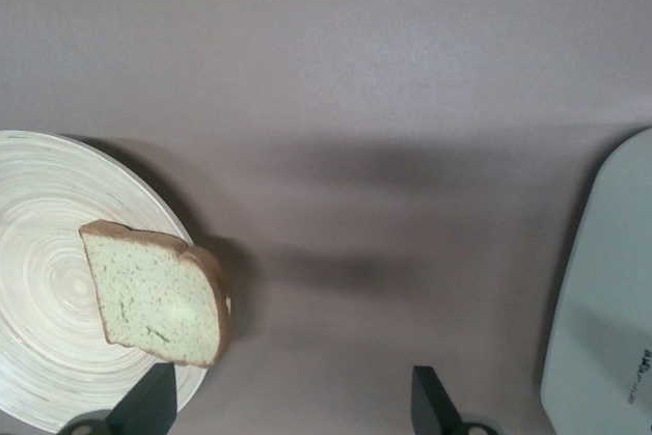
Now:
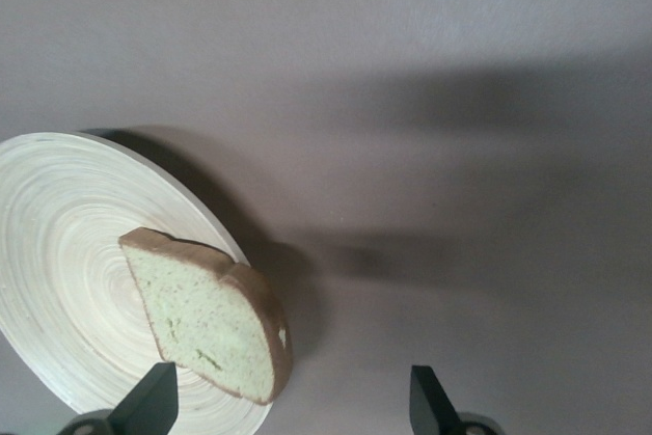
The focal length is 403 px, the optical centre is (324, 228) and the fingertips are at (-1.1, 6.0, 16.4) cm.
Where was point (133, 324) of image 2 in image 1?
[70, 313]
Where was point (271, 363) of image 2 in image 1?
[218, 326]
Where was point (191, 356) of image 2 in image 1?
[140, 333]
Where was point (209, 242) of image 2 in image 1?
[164, 231]
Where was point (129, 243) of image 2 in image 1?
[90, 231]
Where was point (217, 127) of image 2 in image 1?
[181, 145]
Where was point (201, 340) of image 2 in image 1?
[153, 315]
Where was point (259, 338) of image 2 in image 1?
[209, 305]
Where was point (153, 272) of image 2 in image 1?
[111, 257]
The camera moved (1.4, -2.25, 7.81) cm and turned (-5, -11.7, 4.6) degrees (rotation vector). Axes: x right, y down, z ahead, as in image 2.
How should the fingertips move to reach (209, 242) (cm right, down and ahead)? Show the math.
In image 1: (164, 231)
Lens distortion: small
Without the rotation = (164, 231) rotated by (5, 11.7, -4.6) degrees = (252, 205)
Disparity in x = 252 − 209 = 43 px
Pixels from centre = 252 − 324 = -72 px
Depth = (focal length × move right − pixels from centre × move ahead) ÷ disparity = (403 × 1.4 − (-72) × 7.81) ÷ 43 = (564.2 − (-562.32)) ÷ 43 = 1126.52 ÷ 43 = 26.2 cm
Right of the camera = (x − centre x) × depth ÷ focal length = (209 − 324) × 26.2 ÷ 403 = -7.5 cm
Down from the camera = (y − centre y) × depth ÷ focal length = (242 − 228) × 26.2 ÷ 403 = 0.9 cm
Offset = (right, down, depth) − fingertips = (-7.5, 0.9, 26.2) − (-1.1, 6.0, 16.4) = (-6.4, -5.1, 9.8) cm
If I closed now, would that point be between the fingertips? no
